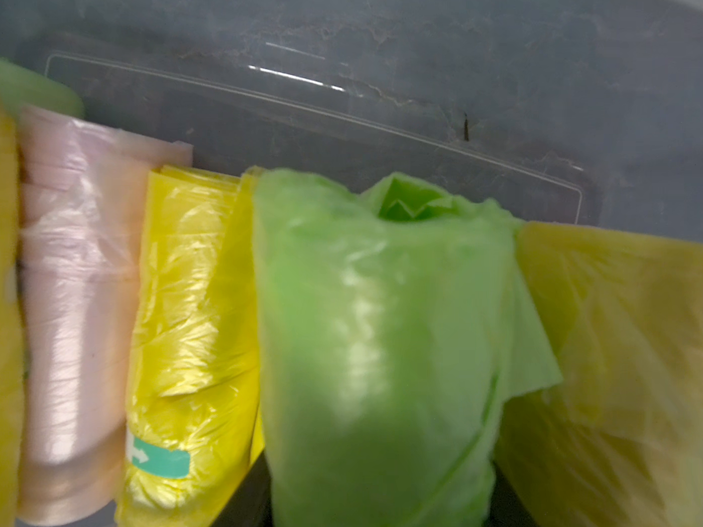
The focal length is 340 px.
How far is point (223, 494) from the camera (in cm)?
12.4
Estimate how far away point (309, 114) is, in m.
0.15
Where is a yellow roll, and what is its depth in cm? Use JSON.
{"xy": [193, 380], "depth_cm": 11.0}
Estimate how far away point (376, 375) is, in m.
0.06
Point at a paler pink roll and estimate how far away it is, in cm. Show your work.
Location: (89, 165)
Opposite edges: (22, 519), (108, 128)
Size in the image = √((108 - 22)² + (519 - 128)²) = 400 px
Real size ≈ 12.7 cm
Depth = focal length × real size / size in the image = 340 × 12.7 / 400 = 10.8 cm
